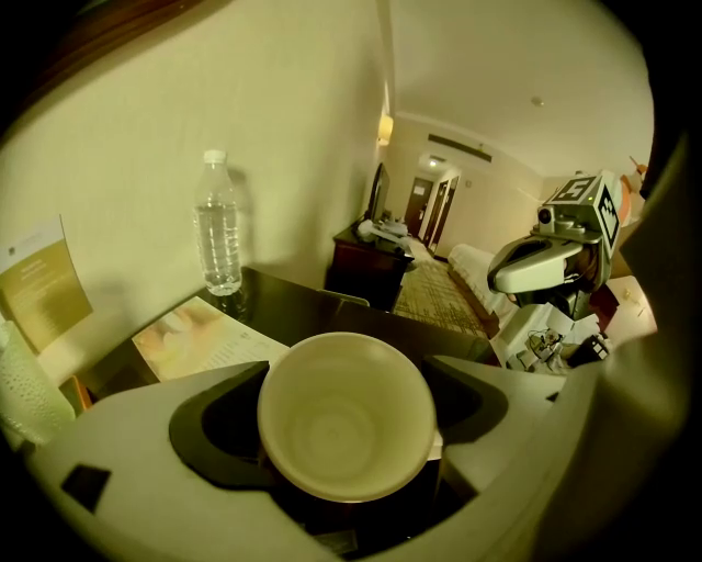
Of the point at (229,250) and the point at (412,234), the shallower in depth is the point at (229,250).
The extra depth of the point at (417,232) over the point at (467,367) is 4.3 metres.
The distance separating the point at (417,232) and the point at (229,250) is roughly 4.8 metres.
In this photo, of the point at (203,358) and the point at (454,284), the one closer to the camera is the point at (203,358).
